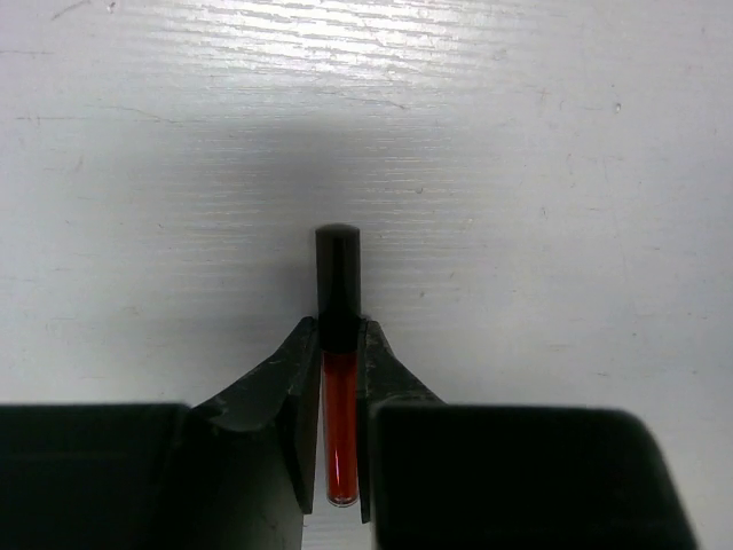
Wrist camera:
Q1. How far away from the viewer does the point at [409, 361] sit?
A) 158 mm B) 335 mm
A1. A

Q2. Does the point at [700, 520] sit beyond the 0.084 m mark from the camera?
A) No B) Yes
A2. B

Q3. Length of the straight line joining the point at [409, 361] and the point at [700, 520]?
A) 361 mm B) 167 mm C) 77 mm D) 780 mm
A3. B

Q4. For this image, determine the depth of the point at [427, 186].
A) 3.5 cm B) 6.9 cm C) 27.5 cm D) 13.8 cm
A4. D

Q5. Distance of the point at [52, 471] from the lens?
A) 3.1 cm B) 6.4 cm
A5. A

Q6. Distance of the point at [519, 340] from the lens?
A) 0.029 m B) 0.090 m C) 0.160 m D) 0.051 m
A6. C

